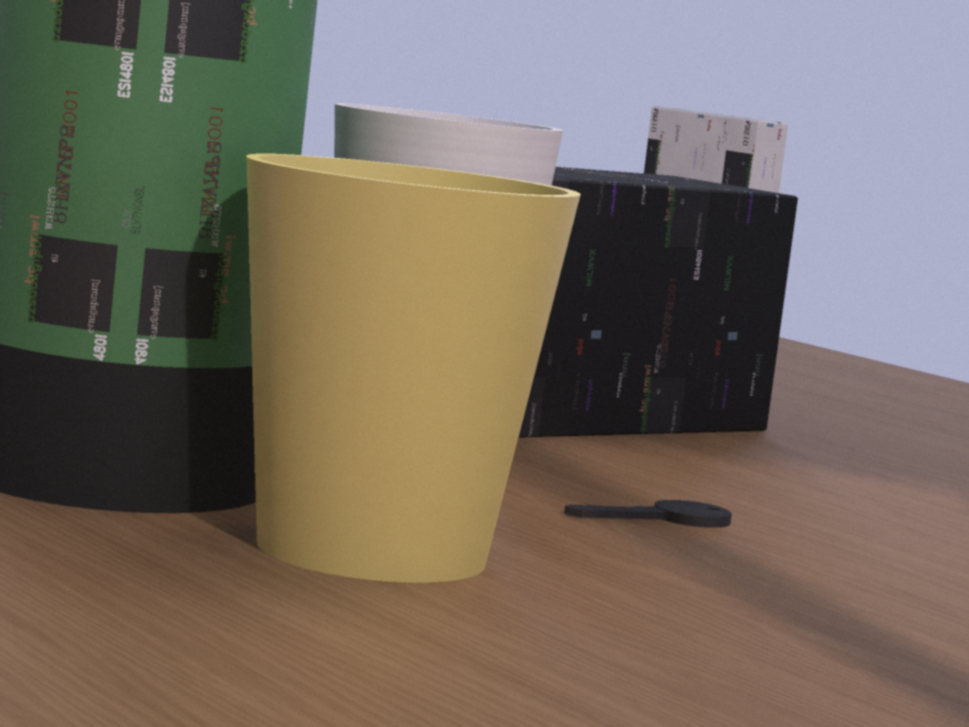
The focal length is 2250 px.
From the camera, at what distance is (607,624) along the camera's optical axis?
542 mm

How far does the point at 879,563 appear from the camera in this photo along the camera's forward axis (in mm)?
650

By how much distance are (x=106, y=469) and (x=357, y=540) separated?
83 mm

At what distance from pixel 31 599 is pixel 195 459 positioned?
11.1cm

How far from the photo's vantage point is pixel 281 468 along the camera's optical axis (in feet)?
1.842

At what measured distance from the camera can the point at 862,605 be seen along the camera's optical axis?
0.594 m

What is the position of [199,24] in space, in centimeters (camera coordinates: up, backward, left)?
(8.9, -58.6, 7.4)

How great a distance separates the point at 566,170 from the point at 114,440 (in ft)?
0.965

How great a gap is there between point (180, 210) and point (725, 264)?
0.303 m

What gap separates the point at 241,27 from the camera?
59.2 cm

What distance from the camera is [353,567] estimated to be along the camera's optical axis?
0.557 m

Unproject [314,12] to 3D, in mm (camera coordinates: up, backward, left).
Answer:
(97, -624, 47)

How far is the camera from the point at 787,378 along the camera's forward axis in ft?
3.429

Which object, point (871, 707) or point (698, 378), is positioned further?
point (698, 378)

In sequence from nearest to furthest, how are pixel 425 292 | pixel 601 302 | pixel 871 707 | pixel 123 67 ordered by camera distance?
pixel 871 707 < pixel 425 292 < pixel 123 67 < pixel 601 302

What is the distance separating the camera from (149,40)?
0.584 metres

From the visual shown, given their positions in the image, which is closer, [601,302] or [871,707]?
[871,707]
